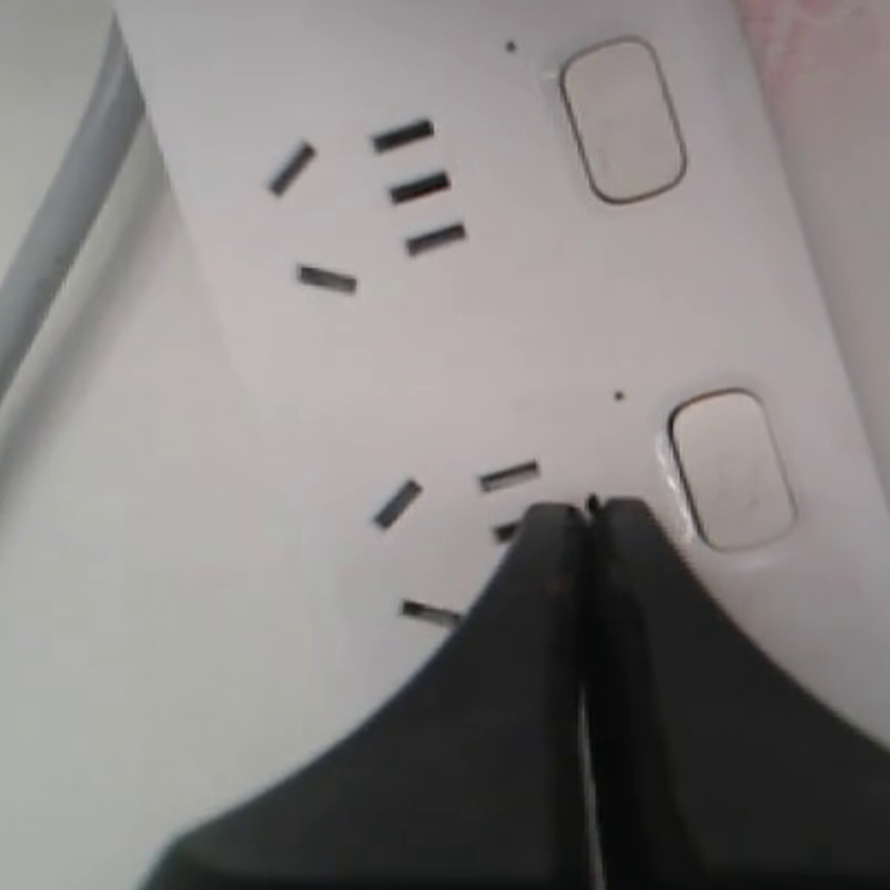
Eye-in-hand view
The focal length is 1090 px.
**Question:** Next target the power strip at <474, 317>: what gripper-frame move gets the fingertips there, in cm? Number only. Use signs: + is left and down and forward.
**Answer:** [1.3, -3.2, 1.1]

